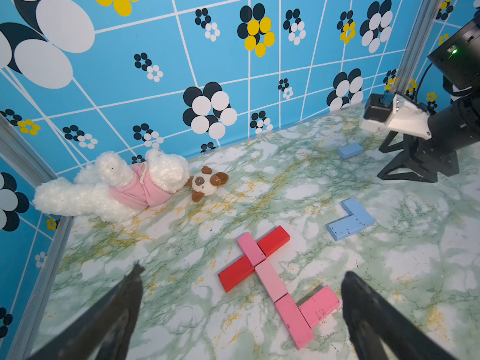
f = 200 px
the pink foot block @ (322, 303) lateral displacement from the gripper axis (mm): 133 right
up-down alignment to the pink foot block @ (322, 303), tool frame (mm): 237 down
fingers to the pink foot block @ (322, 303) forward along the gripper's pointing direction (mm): 133
